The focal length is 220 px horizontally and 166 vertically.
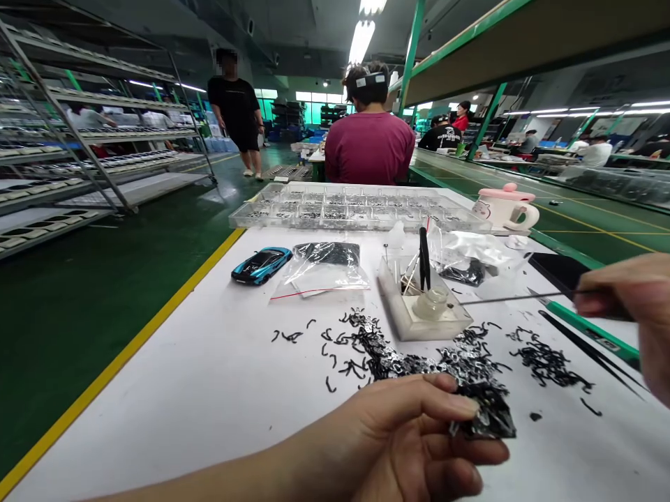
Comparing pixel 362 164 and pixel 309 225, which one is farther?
pixel 362 164

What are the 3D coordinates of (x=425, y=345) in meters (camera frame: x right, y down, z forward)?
(0.091, 0.126, 0.218)

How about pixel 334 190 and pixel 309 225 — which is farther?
pixel 334 190

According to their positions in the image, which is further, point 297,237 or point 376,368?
point 297,237

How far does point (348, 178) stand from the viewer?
106.3cm

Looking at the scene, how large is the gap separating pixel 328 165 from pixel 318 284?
40.52 inches

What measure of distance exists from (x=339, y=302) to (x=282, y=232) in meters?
0.235

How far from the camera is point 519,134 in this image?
6.077 metres

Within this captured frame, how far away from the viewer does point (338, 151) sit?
1005 mm

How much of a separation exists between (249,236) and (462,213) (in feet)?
1.571

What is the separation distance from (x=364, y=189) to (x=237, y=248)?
1.467ft

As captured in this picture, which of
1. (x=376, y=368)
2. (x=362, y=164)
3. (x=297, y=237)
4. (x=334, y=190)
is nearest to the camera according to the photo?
(x=376, y=368)

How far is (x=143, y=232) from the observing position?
181.7 cm

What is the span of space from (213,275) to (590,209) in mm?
1120

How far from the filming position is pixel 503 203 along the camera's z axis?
0.448m

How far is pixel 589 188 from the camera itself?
0.929m

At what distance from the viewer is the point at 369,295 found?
280mm

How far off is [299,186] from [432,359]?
63.2cm

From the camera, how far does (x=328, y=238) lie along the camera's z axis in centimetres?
41.9

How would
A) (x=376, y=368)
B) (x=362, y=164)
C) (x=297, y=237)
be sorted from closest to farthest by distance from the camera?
(x=376, y=368)
(x=297, y=237)
(x=362, y=164)

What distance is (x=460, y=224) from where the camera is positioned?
45.0cm

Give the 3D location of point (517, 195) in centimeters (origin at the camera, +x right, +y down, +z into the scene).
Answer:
(38.4, -15.5, 44.5)

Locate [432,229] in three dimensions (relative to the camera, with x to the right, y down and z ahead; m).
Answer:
(0.145, -0.041, 0.321)
